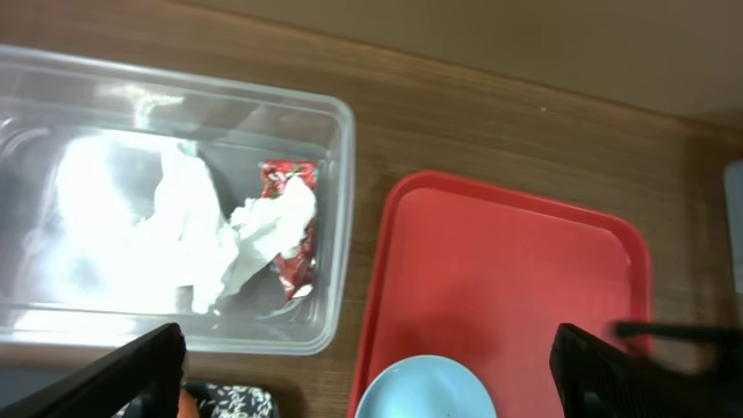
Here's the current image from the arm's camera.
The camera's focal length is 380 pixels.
Approach-axis distance from fingertips to the red wrapper at (295, 267), please. [metres] No need to be exact. Reply in plain English.
Answer:
0.20 m.
sideways move needed to align with the red wrapper at (295, 267), in metres? No need to be exact. Reply in plain English.
Answer:
From here, 0.07 m to the left.
